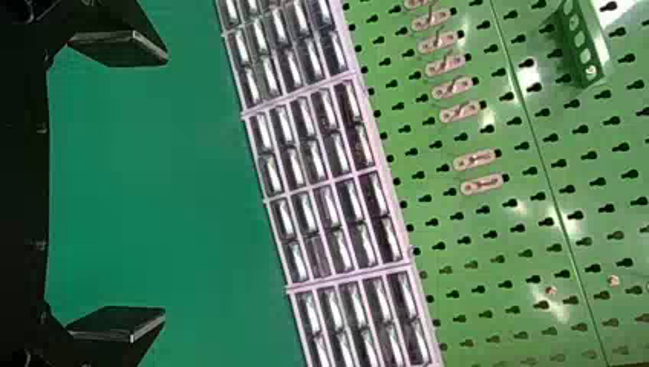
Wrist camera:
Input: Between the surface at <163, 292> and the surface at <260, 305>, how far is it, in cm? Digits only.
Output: 18.1
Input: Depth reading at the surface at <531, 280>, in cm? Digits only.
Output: 62.3
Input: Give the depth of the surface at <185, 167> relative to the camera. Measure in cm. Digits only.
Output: 45.4
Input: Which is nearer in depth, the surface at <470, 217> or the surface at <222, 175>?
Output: surface at <222, 175>
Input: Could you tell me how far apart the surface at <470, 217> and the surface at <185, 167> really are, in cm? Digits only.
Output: 52.4
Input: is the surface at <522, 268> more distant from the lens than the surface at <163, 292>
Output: yep
